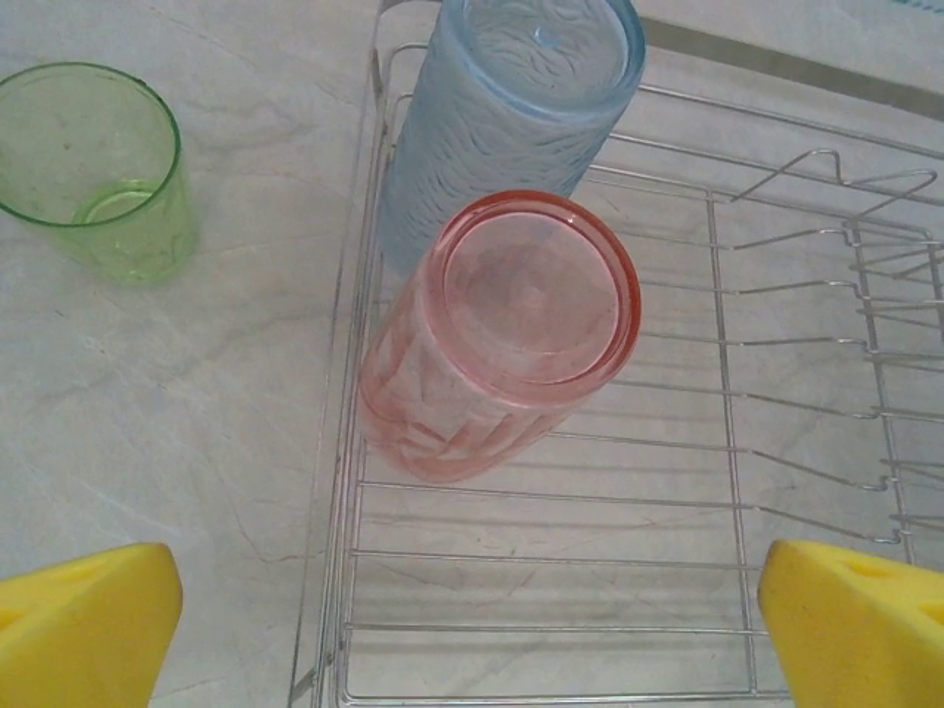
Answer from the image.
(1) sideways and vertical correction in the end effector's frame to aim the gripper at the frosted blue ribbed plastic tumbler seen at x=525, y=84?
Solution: Right by 18 millimetres, up by 70 millimetres
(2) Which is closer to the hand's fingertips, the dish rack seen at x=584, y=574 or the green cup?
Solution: The dish rack
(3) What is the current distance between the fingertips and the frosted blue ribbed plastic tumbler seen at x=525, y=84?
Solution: 140 millimetres
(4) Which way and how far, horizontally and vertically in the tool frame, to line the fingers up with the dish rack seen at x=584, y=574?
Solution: Right by 62 millimetres, down by 159 millimetres
